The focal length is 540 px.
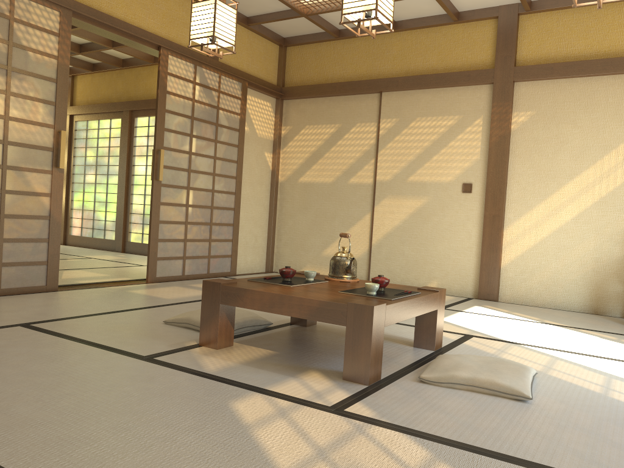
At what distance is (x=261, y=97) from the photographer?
263 inches

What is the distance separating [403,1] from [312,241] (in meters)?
2.90

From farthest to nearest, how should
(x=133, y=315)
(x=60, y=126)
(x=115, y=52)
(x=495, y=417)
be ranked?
1. (x=115, y=52)
2. (x=60, y=126)
3. (x=133, y=315)
4. (x=495, y=417)

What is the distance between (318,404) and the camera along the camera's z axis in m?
2.08

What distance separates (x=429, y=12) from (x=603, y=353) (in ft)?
13.0

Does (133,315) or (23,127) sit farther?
(23,127)

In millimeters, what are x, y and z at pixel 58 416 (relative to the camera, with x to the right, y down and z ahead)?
(-844, 607, 1797)

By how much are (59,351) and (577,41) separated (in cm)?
514

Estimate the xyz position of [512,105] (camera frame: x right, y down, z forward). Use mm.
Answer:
(2031, -1297, 5465)

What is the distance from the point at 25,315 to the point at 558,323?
12.7 feet

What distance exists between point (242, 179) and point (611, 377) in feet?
15.1

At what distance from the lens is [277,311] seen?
261cm

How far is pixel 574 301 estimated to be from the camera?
203 inches

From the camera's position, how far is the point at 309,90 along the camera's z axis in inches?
262

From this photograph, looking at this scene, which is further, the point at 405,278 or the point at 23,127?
the point at 405,278

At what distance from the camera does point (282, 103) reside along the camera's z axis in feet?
22.7

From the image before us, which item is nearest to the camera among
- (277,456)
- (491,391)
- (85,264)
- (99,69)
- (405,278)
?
(277,456)

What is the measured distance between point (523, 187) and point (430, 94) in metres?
1.44

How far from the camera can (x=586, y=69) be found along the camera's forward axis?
5059mm

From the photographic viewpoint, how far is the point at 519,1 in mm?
5347

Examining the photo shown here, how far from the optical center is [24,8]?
4019 millimetres

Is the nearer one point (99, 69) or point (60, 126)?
point (60, 126)

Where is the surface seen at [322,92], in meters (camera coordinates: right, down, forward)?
(0.13, -1.71, 6.56)
